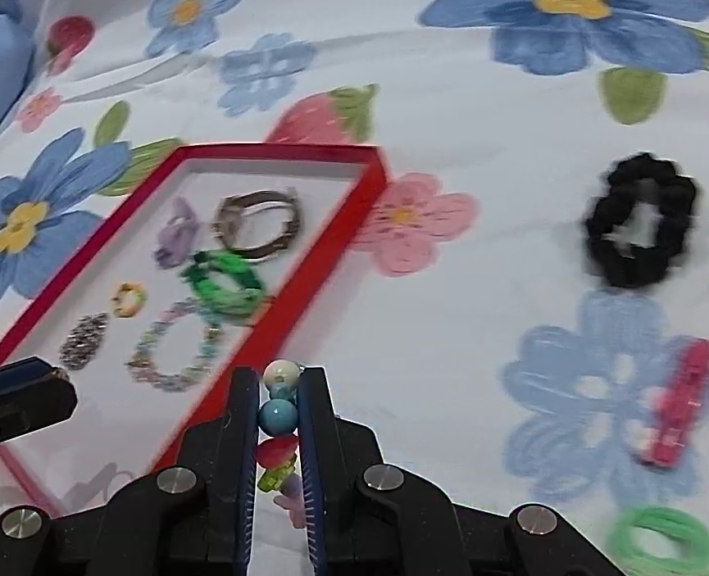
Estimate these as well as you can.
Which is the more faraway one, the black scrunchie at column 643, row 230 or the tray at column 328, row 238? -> tray
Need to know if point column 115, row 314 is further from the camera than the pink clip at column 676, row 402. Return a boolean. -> True
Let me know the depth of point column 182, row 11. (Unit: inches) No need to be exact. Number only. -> 20
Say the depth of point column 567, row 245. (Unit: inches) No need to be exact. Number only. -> 10
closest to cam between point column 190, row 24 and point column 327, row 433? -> point column 327, row 433
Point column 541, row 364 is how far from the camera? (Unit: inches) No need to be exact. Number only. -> 9
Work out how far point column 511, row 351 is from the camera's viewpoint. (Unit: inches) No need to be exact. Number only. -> 9
